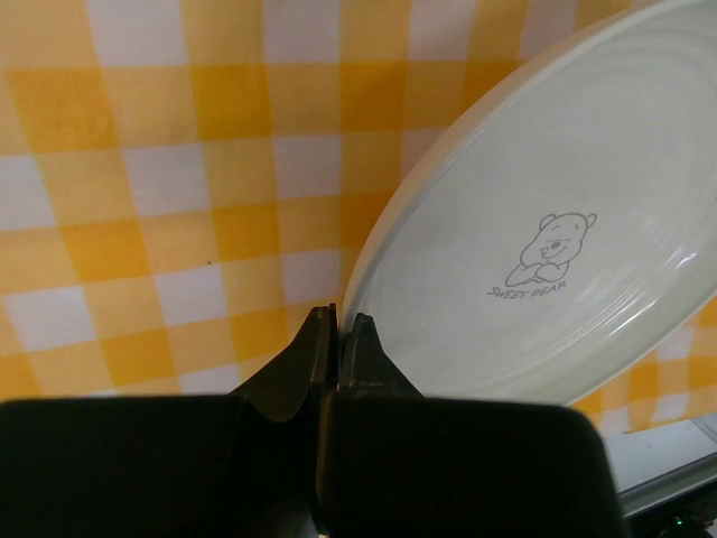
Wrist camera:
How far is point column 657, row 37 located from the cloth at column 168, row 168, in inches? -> 6.1
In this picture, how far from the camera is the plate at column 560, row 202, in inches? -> 6.3
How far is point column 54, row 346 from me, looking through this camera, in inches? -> 6.8
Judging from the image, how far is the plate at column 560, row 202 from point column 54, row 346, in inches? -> 8.0
